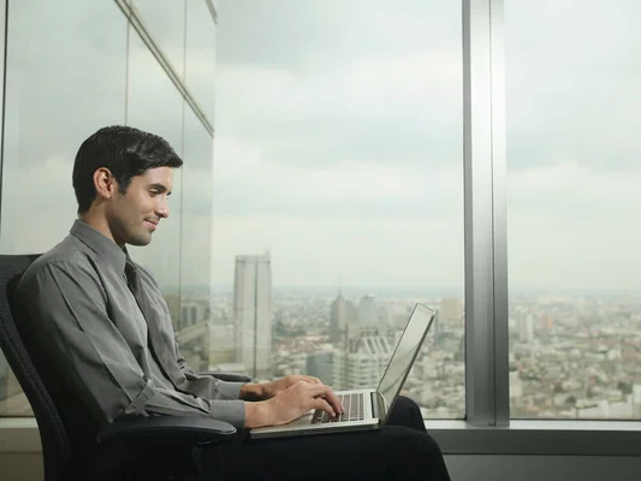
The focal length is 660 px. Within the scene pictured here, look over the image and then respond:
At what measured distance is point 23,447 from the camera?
7.65ft

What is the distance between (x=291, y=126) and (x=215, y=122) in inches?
11.7

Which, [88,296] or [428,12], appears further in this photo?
[428,12]

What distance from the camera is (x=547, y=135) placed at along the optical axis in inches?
100

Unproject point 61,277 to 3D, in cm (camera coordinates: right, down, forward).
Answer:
(-56, 8, 143)

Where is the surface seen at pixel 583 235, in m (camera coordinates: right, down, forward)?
(1.01, -0.02, 2.54)

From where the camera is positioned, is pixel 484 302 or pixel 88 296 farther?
pixel 484 302

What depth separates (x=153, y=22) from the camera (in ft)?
8.49

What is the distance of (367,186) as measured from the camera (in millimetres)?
2563

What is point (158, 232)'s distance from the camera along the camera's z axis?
8.24 feet

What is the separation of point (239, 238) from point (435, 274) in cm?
77

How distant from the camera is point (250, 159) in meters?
2.57

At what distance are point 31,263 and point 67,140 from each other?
1.07 metres

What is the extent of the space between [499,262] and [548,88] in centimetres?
70

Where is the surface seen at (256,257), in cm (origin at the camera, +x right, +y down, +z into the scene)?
(-25, 7, 255)

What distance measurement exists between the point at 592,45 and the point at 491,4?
0.42m

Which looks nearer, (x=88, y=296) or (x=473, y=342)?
(x=88, y=296)

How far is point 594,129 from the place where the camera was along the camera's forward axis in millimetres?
2544

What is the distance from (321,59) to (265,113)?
305mm

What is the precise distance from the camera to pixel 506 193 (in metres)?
2.51

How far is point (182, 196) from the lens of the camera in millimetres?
2532
